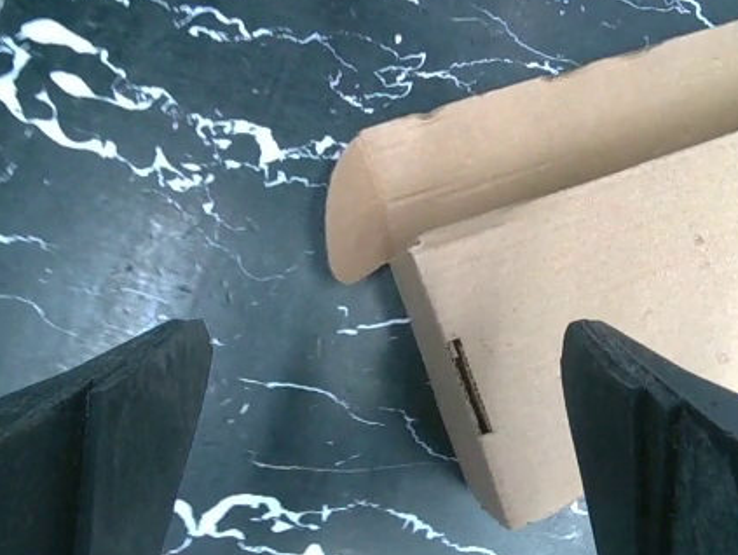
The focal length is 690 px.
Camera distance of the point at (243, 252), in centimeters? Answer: 25.3
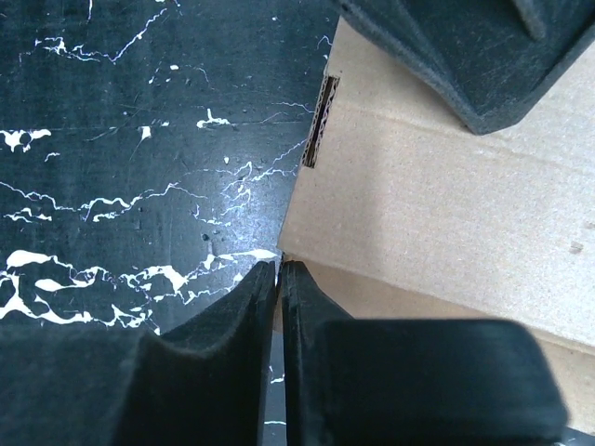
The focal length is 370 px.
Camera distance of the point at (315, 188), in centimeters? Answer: 12.1
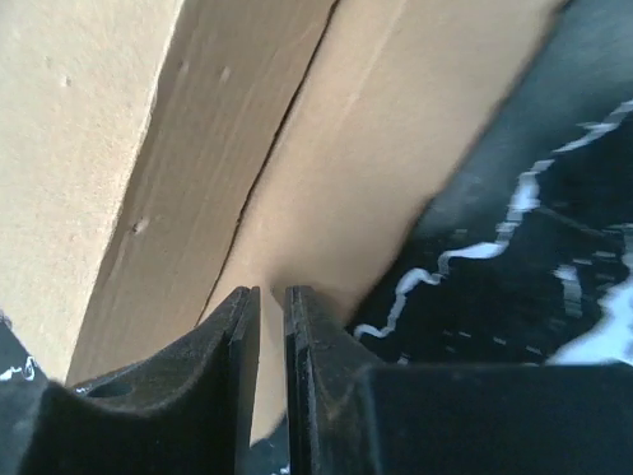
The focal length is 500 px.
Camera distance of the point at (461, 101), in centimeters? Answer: 12.2
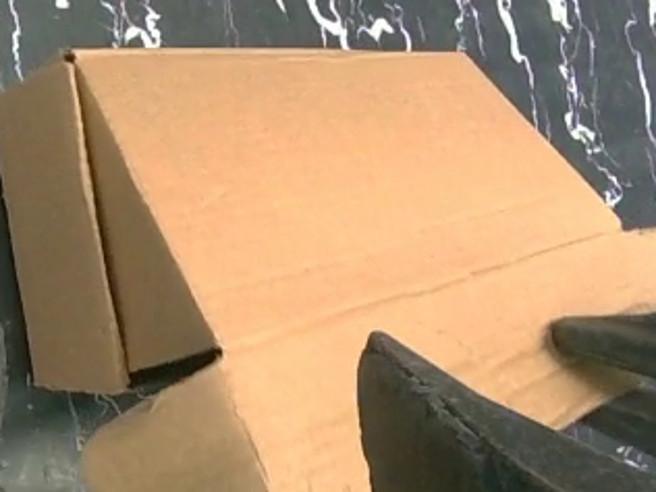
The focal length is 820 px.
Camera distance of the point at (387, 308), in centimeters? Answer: 21.9
